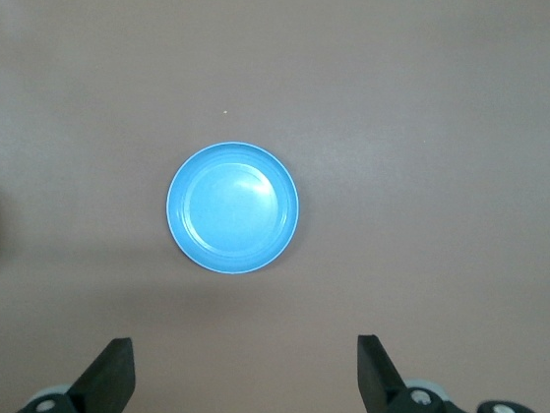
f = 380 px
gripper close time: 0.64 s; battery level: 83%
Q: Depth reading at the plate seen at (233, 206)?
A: 0.579 metres
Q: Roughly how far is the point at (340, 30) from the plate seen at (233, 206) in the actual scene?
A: 0.319 metres
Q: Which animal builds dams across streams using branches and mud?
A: Beavers build dams from branches and mud.
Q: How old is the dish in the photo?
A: The photo can't tell its age.
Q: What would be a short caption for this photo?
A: Blue plate on a plain surface
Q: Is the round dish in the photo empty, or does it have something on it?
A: The round dish is empty.
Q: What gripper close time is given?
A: The gripper close time is given as 0.64 s.
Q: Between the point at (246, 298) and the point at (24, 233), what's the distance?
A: 0.359 metres
